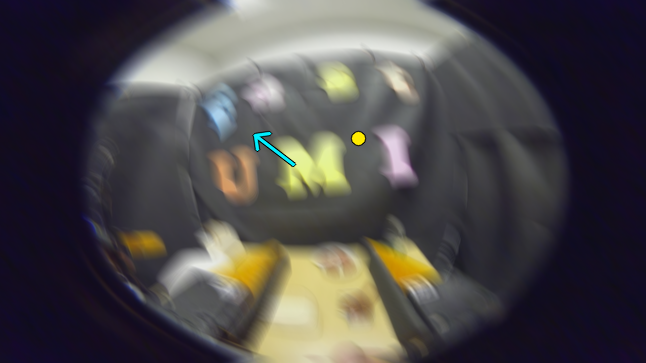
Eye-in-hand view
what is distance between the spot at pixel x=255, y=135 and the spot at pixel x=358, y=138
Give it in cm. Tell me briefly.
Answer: About 62.0 centimetres apart.
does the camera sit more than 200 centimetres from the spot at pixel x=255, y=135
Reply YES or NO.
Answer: NO
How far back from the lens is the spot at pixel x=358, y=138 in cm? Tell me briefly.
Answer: The depth is 87.6 centimetres.
